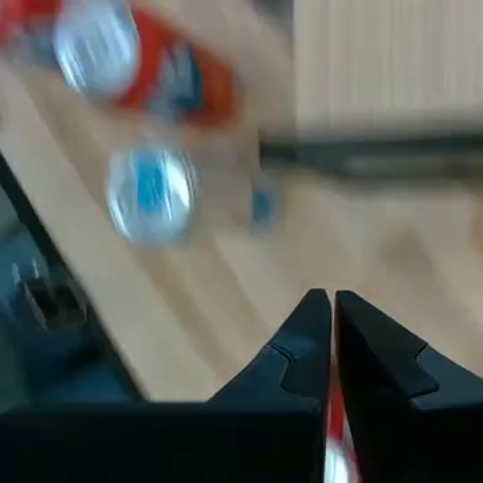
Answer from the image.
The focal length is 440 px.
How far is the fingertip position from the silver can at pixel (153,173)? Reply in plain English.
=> Distance is 145 millimeters.
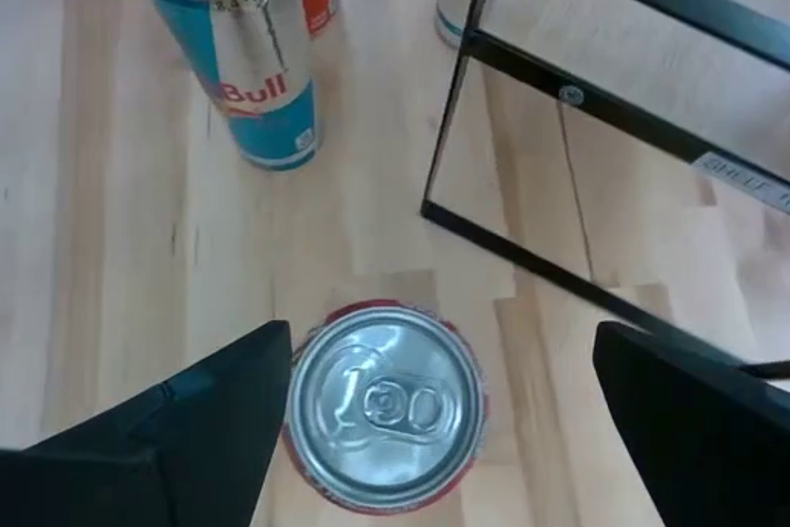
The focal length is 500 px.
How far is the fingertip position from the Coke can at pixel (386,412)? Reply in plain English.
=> Distance is 40 millimeters.
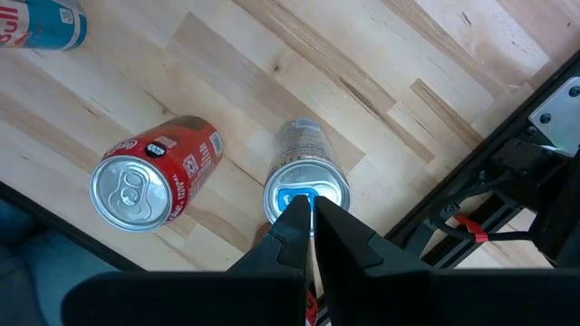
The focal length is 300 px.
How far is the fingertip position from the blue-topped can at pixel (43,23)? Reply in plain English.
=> Distance is 259 millimeters.
